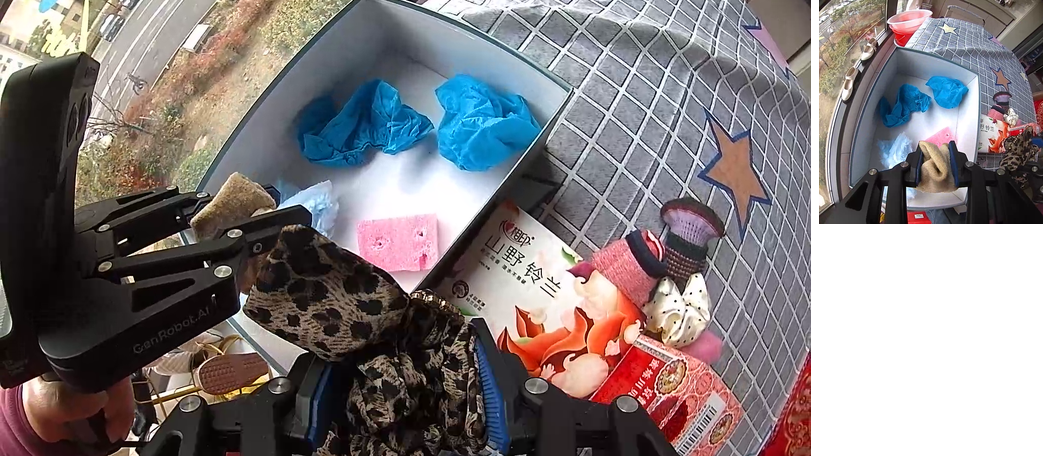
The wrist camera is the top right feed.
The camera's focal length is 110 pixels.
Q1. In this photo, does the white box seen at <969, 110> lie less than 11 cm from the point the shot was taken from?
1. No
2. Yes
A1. 1

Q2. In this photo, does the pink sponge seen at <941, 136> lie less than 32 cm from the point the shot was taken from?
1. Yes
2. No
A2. 1

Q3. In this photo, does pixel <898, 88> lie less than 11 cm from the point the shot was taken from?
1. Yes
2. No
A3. 2

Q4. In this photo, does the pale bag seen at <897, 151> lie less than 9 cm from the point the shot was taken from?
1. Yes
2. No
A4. 2

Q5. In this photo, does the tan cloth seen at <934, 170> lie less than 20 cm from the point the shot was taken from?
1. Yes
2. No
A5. 1

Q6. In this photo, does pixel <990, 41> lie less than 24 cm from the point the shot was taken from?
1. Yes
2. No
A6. 2

